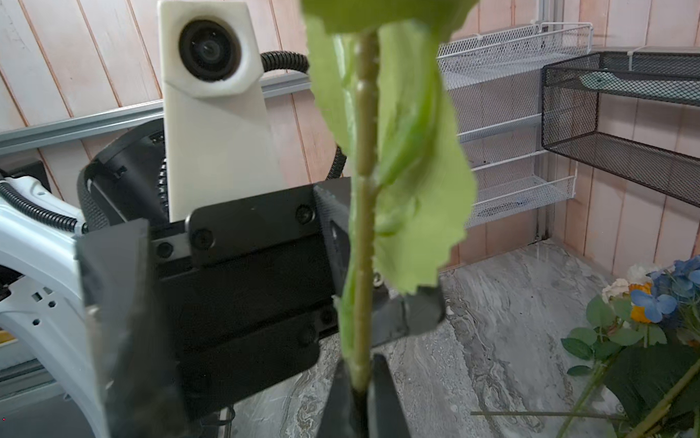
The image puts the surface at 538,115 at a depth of 57.4cm.
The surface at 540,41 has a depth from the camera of 57.4cm.
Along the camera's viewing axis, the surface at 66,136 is 54.7cm out.
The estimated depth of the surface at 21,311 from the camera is 34.9cm.
